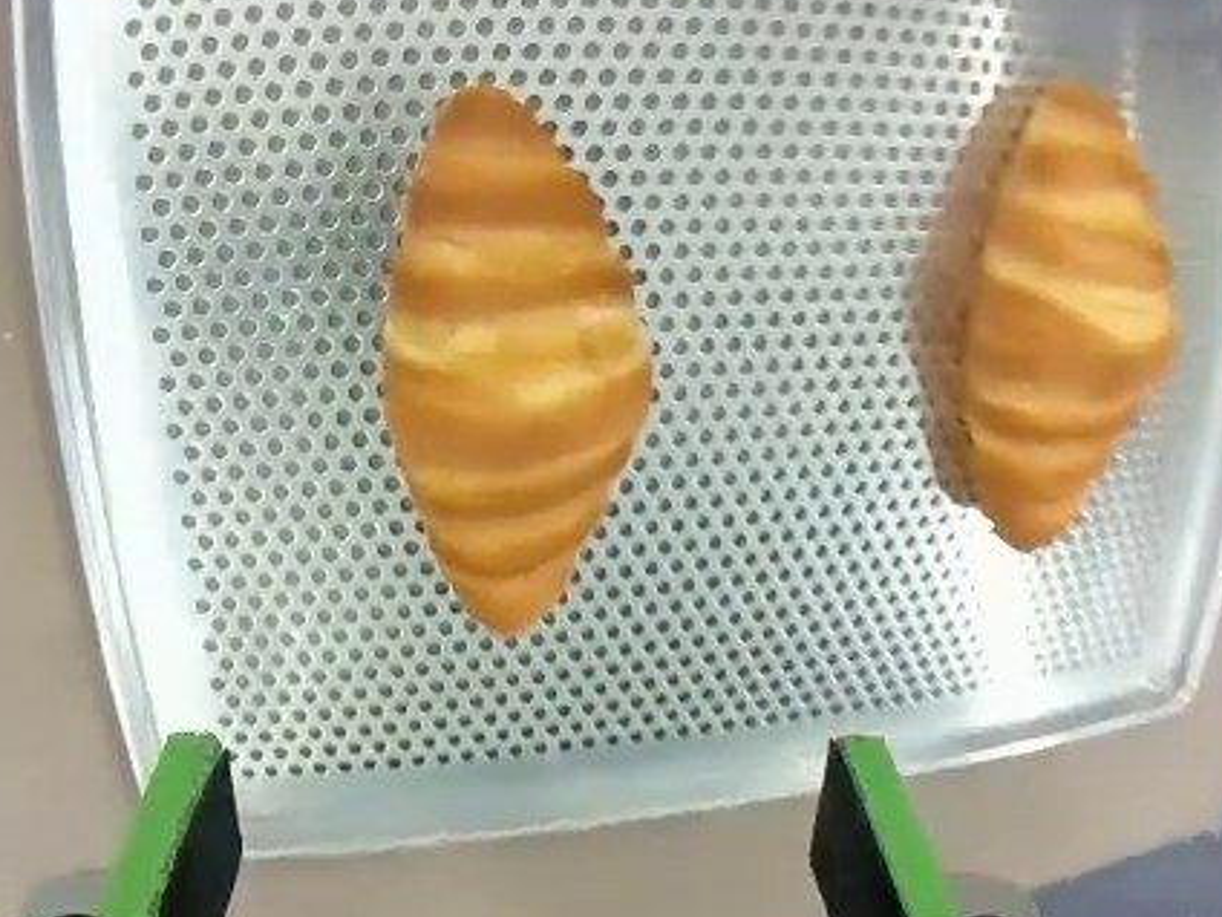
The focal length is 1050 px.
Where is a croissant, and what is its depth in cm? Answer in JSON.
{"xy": [517, 367], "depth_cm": 24.6}
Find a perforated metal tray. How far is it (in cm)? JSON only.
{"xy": [768, 30], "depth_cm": 27.1}
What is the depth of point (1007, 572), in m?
0.345
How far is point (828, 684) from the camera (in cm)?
34.8
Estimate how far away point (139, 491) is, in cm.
29.0
